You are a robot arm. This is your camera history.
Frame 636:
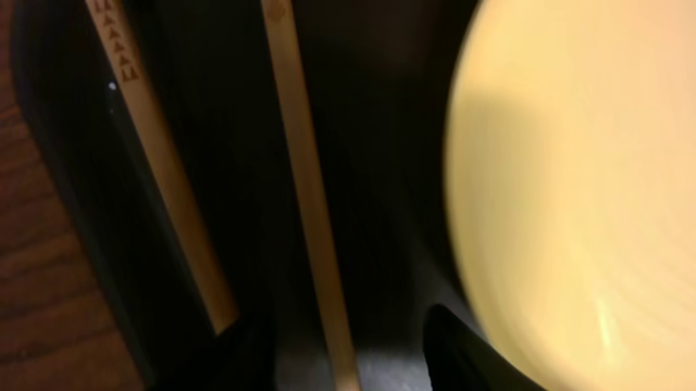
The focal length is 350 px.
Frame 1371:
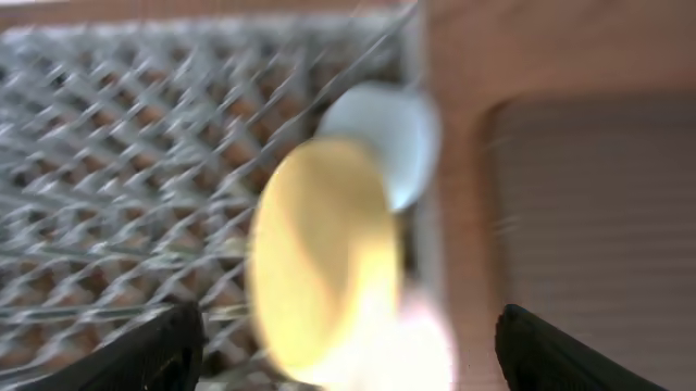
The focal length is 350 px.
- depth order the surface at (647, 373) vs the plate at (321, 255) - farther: the surface at (647, 373)
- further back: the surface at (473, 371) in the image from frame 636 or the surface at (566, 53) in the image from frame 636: the surface at (566, 53) in the image from frame 636
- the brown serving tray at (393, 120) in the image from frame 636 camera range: 10 cm
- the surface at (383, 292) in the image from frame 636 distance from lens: 11 cm
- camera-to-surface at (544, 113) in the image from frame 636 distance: 10 cm
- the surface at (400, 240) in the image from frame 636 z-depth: 10 cm
